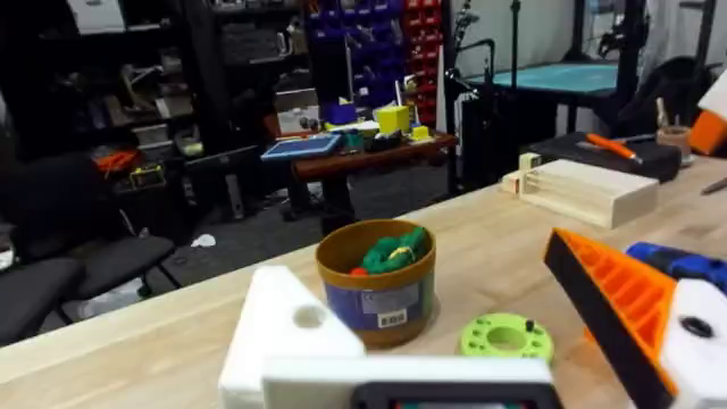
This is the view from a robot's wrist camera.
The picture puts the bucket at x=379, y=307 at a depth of 42.6 centimetres.
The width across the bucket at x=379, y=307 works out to 12.1 centimetres.
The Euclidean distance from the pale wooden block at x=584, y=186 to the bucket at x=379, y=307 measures 45.7 centimetres.
